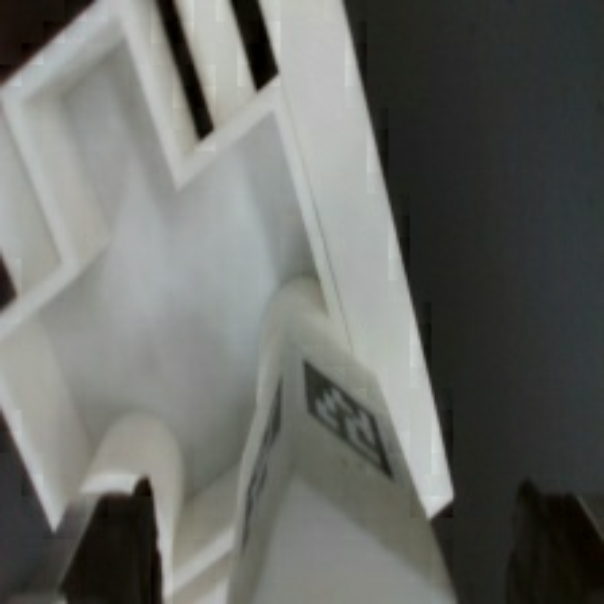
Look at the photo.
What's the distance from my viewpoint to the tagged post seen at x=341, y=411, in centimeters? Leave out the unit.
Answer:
9.6
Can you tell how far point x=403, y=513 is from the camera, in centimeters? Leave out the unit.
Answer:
8.2
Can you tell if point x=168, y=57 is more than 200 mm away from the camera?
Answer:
no
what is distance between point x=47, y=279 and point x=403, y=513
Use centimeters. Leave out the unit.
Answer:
10.9
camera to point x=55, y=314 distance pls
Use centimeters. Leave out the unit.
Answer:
15.2
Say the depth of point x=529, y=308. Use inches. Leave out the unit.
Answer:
6.6
